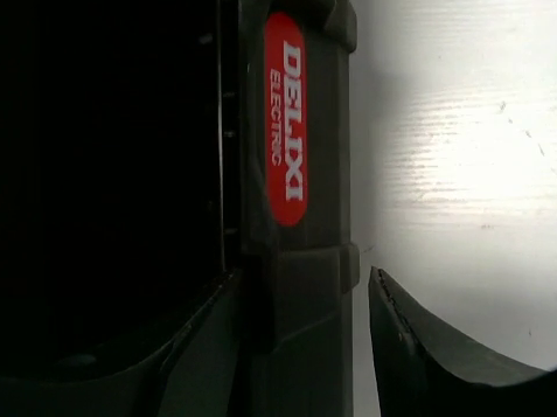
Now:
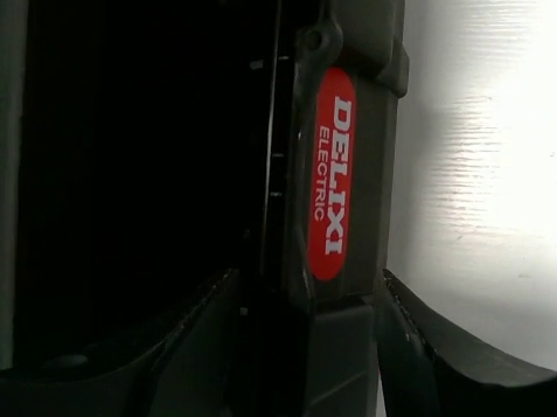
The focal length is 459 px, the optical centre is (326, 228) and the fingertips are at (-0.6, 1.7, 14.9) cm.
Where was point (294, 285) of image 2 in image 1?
[254, 220]
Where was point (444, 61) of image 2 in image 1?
[391, 24]
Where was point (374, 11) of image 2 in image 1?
out of view
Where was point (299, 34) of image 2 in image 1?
out of view
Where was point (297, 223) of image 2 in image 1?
[253, 158]
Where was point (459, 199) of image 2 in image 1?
[418, 158]
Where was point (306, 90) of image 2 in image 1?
[251, 24]
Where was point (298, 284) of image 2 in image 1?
[259, 219]
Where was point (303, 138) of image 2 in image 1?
[252, 73]
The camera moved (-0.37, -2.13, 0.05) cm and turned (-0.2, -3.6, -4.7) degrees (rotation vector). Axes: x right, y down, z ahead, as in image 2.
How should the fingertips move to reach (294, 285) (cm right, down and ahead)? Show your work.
Same point in image 1: (254, 220)
Lens distortion: small
Without the rotation = (254, 220) rotated by (0.2, 3.6, 4.7) degrees = (284, 214)
Parallax in y = 214 − 285 = -71 px
Pixels from centre = 214 − 228 = -14 px
Depth = (focal length × move down − pixels from centre × move ahead) ÷ parallax = (459 × (-2.13) − (-14) × 0.05) ÷ (-71) = (-977.67 − (-0.7)) ÷ (-71) = -976.97 ÷ (-71) = 13.8 cm
Right of the camera = (x − centre x) × depth ÷ focal length = (294 − 326) × 13.8 ÷ 459 = -1.0 cm
Down from the camera = (y − centre y) × depth ÷ focal length = (285 − 228) × 13.8 ÷ 459 = 1.7 cm
Offset = (right, down, depth) − fingertips = (-1.0, 1.7, 13.8) − (-0.6, 1.7, 14.9) = (-0.4, 0.0, -1.1) cm
If I closed now, would that point be between the fingertips? yes
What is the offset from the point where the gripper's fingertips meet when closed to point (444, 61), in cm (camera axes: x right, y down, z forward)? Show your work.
Same point in image 1: (391, 24)
Lens distortion: small
Without the rotation = (391, 24) rotated by (0.2, 3.6, 4.7) degrees = (438, 27)
Parallax in y = 27 − 61 = -34 px
Pixels from centre = 27 − 228 = -201 px
Depth = (focal length × move down − pixels from centre × move ahead) ÷ parallax = (459 × (-2.13) − (-201) × 0.05) ÷ (-34) = (-977.67 − (-10.05)) ÷ (-34) = -967.62 ÷ (-34) = 28.5 cm
Right of the camera = (x − centre x) × depth ÷ focal length = (444 − 326) × 28.5 ÷ 459 = 7.3 cm
Down from the camera = (y − centre y) × depth ÷ focal length = (61 − 228) × 28.5 ÷ 459 = -10.4 cm
Offset = (right, down, depth) − fingertips = (7.3, -10.4, 28.5) − (-0.6, 1.7, 14.9) = (7.9, -12.1, 13.6) cm
If I closed now, would that point be between the fingertips? no
